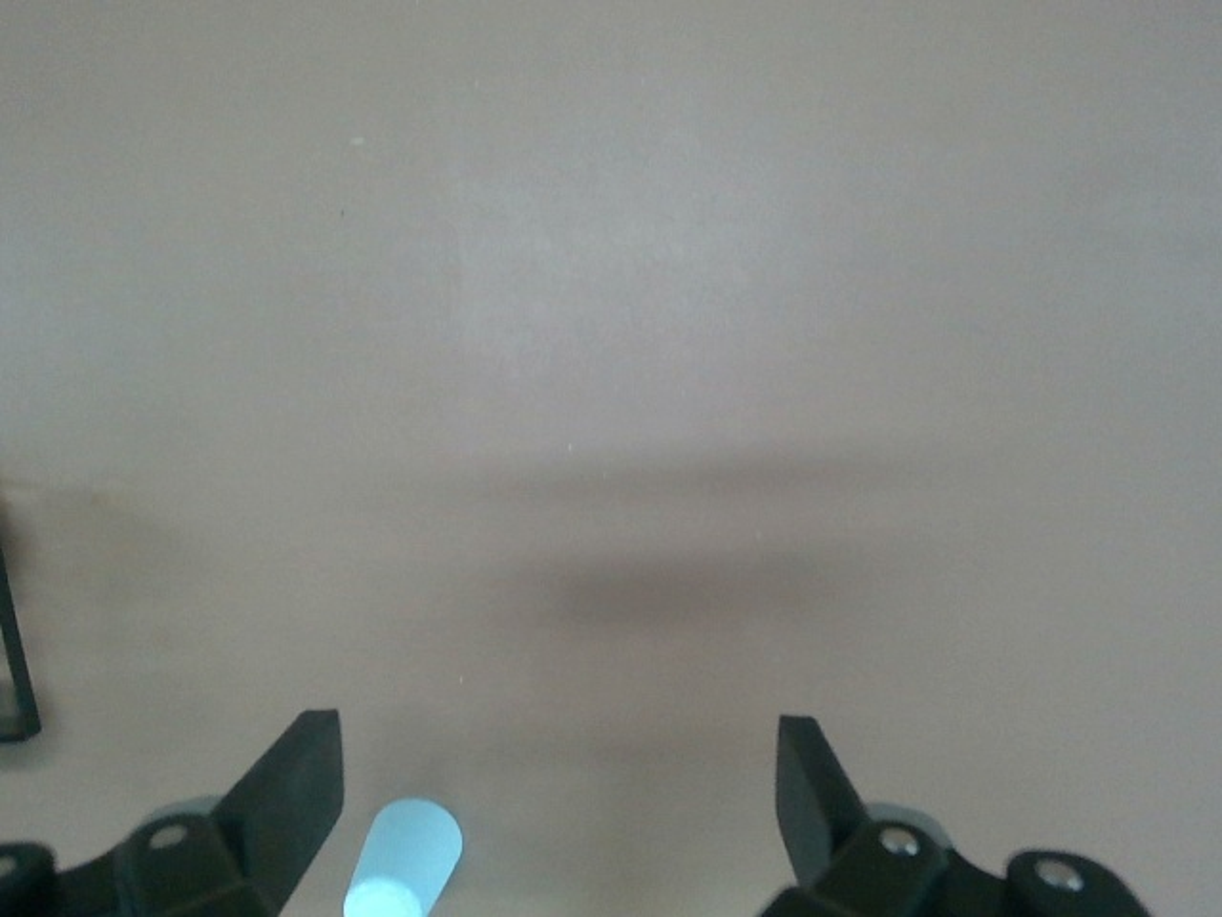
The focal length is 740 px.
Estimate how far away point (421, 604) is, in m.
0.569
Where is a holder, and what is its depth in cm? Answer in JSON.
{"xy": [16, 669], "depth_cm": 57.9}
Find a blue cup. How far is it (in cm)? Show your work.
Pixel: (403, 866)
Opposite edges: (361, 849), (449, 879)
Apparent span = sqrt((449 - 361)**2 + (879 - 849)**2) = 93 px
Actual span ~ 7.1 cm
Depth = focal length * actual span / apparent span = 740 * 7.1 / 93 = 56.5 cm
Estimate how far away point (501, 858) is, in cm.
60.3
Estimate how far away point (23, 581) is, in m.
0.574
